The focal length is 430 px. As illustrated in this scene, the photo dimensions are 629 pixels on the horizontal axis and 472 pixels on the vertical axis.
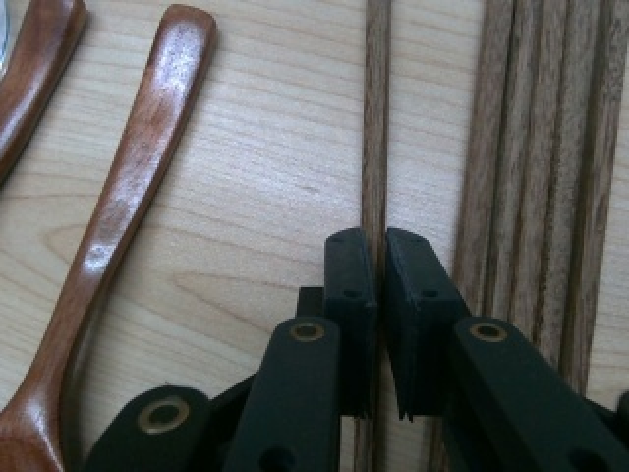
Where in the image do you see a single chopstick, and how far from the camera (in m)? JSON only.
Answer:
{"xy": [374, 118], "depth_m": 0.118}

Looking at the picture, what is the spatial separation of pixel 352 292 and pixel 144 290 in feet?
0.22

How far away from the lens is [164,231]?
120 mm

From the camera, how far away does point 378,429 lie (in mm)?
91

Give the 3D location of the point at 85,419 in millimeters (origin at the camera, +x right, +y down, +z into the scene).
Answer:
(-60, 48, 114)

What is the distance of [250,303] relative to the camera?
11.5cm

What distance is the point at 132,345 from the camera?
116 mm

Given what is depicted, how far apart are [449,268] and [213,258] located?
0.208 feet

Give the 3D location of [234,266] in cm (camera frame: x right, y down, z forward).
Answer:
(-2.1, 0.8, 11.7)

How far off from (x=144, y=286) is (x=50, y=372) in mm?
29

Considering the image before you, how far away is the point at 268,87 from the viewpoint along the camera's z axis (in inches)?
4.86

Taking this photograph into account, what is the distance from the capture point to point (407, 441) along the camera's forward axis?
0.302ft

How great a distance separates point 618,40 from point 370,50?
0.07m

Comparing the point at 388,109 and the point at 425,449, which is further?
the point at 388,109

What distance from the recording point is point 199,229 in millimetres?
119

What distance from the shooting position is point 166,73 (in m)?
0.12

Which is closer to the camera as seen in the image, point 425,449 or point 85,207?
point 425,449
